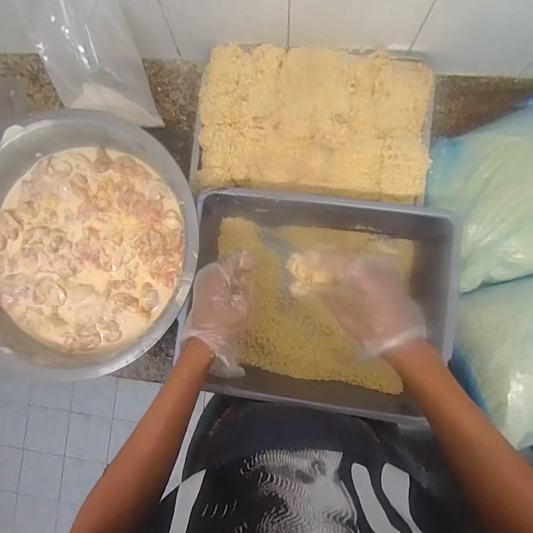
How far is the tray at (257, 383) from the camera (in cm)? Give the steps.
Edge pixels: (196, 262), (458, 262)
True span ~ 42.1 cm
Span in pixels = 458 - 196 = 262 px
Focal length ~ 340 px
Depth = focal length * true span / span in pixels = 340 * 42.1 / 262 = 54.6 cm
